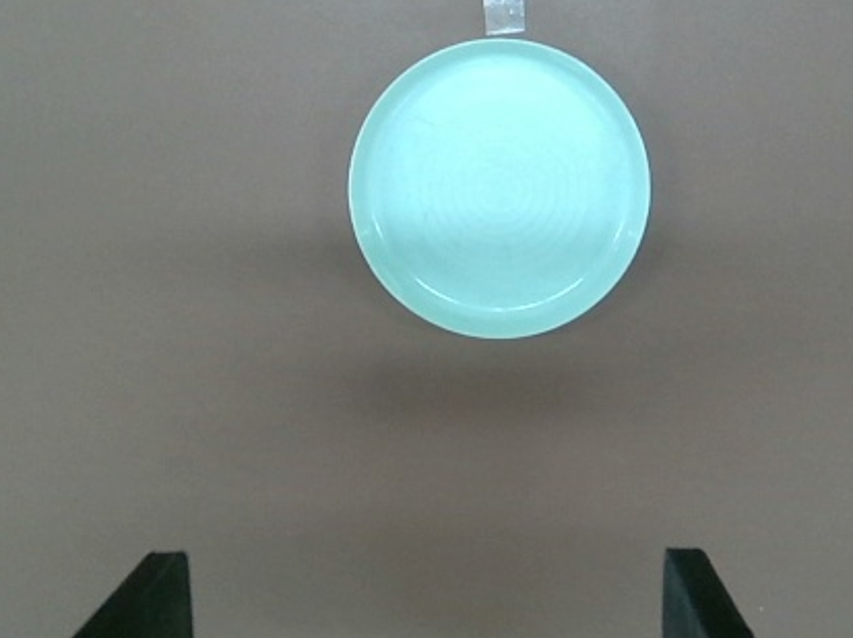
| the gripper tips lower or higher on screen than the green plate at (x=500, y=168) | lower |
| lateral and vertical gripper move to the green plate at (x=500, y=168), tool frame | right: 2 cm and up: 9 cm |
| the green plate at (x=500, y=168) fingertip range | 36 cm |
